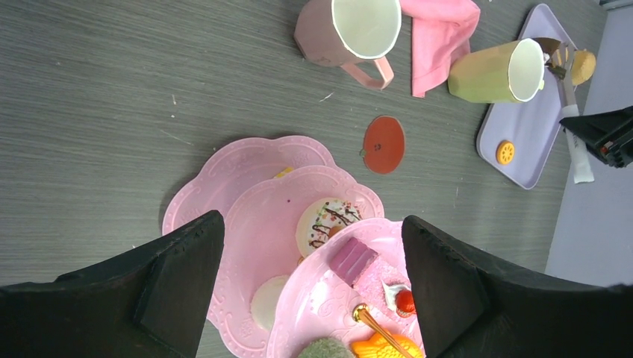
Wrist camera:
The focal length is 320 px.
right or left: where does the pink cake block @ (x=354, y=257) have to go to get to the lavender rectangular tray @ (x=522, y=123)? right
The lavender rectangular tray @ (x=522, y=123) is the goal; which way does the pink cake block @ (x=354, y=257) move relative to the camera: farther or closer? farther
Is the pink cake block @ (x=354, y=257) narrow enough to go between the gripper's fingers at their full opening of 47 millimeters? Yes.
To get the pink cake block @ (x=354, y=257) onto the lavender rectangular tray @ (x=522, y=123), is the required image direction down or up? up
